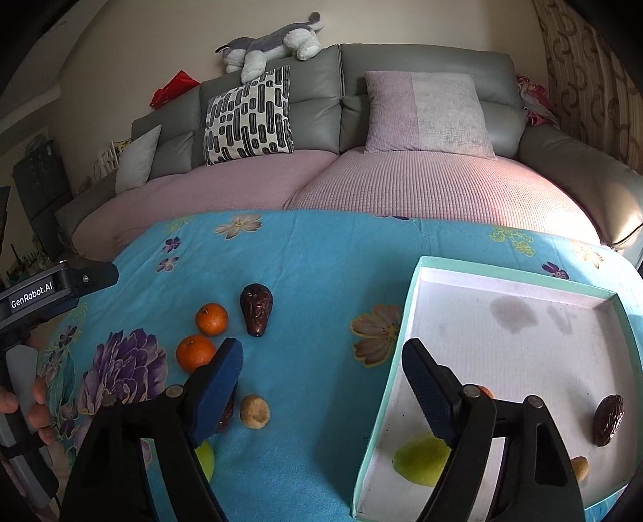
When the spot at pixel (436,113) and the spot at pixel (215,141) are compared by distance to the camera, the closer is the spot at pixel (436,113).
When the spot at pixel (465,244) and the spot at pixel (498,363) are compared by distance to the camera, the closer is the spot at pixel (498,363).
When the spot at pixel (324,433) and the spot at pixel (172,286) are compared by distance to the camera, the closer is the spot at pixel (324,433).
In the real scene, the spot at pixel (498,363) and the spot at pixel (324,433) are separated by 15.4 centimeters, point to point.
